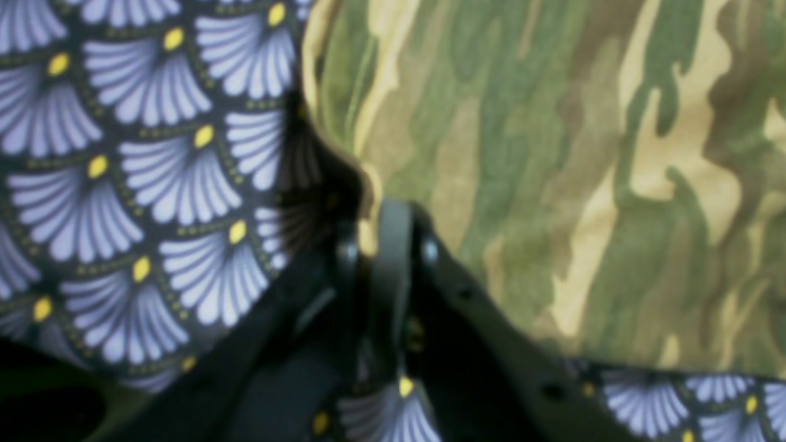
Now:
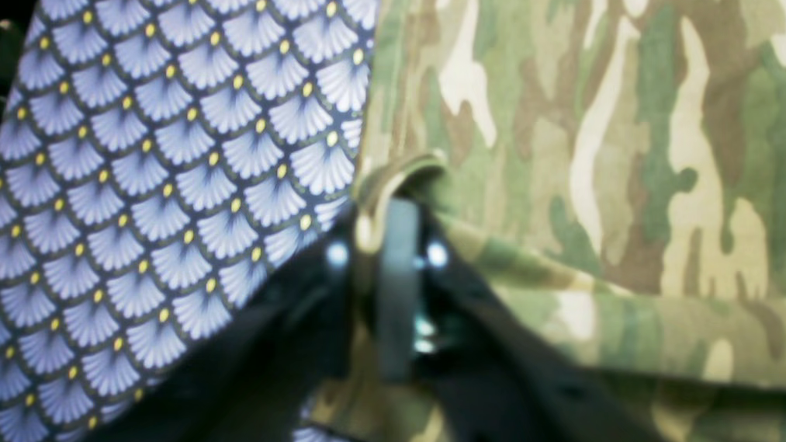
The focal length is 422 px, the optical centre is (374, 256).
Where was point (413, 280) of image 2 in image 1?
moved
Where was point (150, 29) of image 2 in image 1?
out of view
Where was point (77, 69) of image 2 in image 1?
out of view
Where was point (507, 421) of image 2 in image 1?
on the gripper
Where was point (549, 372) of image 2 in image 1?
on the gripper
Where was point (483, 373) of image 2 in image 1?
on the gripper
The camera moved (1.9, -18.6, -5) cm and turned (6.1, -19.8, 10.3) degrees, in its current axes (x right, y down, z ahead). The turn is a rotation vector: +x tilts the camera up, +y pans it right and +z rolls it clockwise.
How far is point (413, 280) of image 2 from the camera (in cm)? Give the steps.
Match in image 1: it moved, so can't triangulate
Depth ~ 9.5 cm
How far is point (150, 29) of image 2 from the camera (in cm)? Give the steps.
Match in image 1: out of view, so can't triangulate
Depth ~ 21.8 cm
